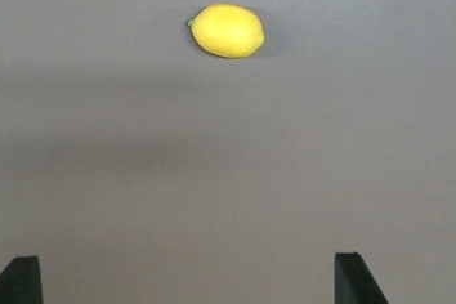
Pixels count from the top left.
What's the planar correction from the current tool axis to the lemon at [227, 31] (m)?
0.021 m right / 0.066 m up

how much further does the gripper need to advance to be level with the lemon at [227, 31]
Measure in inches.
16.6 in

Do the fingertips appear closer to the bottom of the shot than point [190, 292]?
no

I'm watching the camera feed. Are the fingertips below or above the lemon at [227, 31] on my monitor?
below

